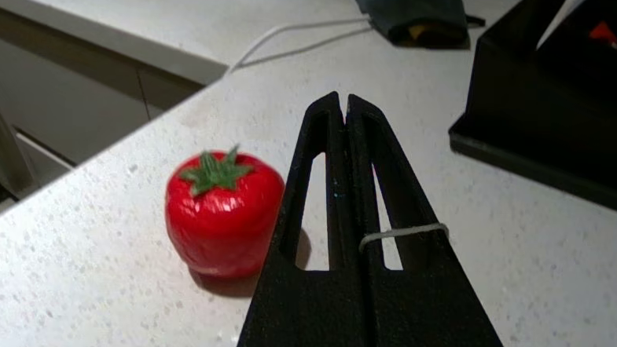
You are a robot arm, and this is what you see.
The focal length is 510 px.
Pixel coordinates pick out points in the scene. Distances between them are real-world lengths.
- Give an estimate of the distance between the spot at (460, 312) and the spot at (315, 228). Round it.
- Just about 0.28 m.
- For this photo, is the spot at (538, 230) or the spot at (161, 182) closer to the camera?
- The spot at (538, 230) is the nearer one.
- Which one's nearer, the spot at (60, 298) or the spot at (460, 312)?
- The spot at (460, 312) is in front.
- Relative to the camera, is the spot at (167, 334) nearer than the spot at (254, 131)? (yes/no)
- yes
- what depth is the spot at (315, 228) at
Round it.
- Close to 0.35 m.
